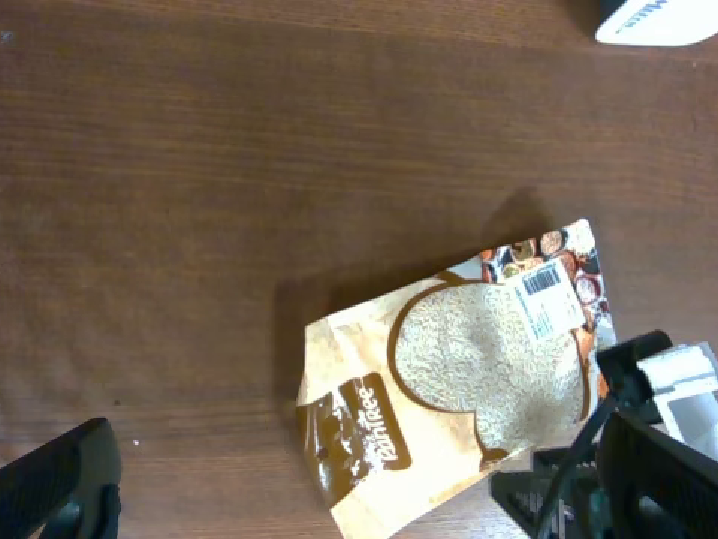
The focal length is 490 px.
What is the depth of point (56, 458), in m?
0.08
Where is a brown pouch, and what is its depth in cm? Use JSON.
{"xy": [398, 451], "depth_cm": 31.7}
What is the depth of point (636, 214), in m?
0.36
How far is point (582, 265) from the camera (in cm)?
33.2
